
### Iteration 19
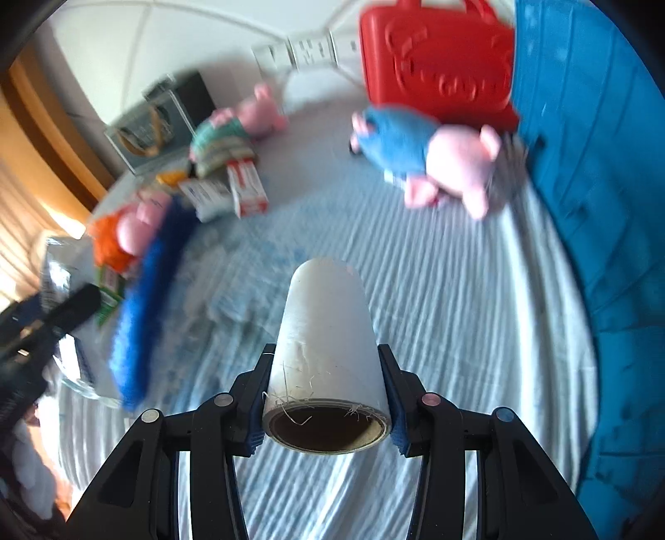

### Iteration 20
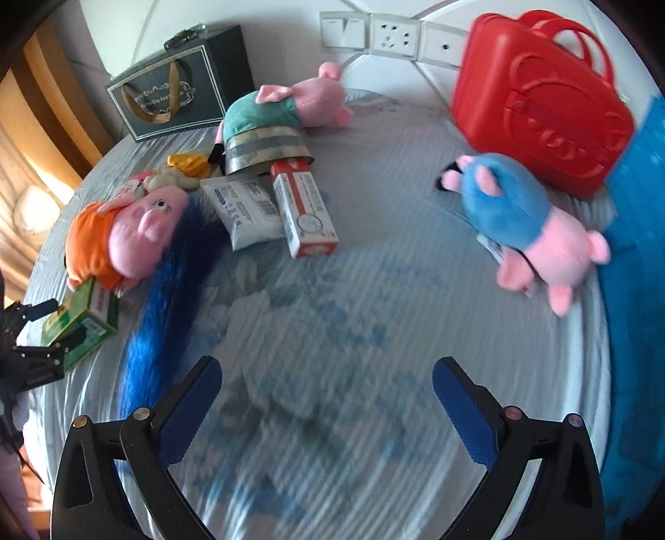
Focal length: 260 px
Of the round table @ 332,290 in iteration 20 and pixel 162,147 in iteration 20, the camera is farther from pixel 162,147 in iteration 20.

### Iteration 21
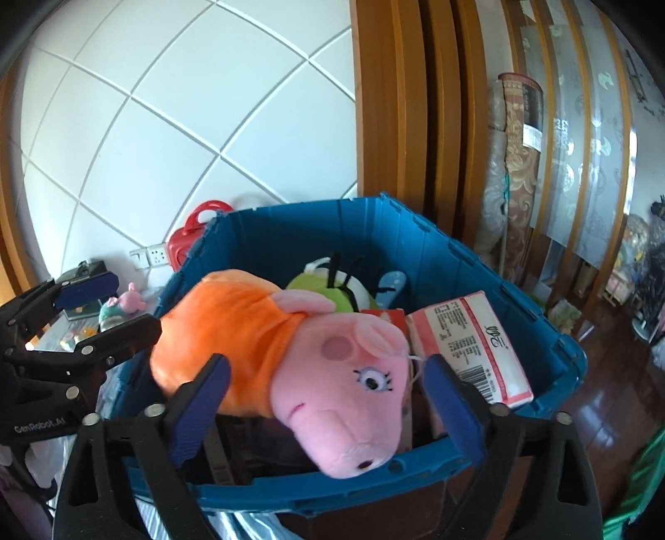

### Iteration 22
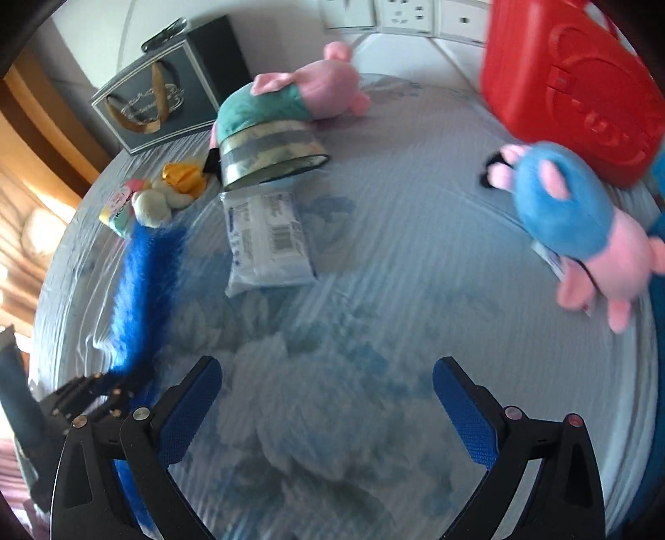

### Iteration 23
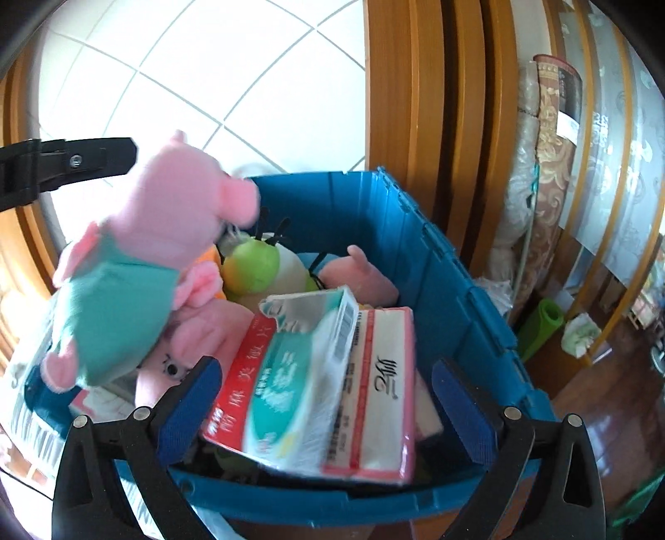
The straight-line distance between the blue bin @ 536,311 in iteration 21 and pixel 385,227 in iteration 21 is 0.412 meters.
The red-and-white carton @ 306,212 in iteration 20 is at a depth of 0.239 meters.
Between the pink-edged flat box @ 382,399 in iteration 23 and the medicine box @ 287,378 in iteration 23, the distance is 0.050 meters.
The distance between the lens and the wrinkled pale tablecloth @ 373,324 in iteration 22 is 0.181 meters.
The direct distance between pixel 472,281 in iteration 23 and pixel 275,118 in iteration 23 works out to 0.723 meters.
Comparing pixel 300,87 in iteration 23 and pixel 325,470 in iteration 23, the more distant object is pixel 300,87 in iteration 23.
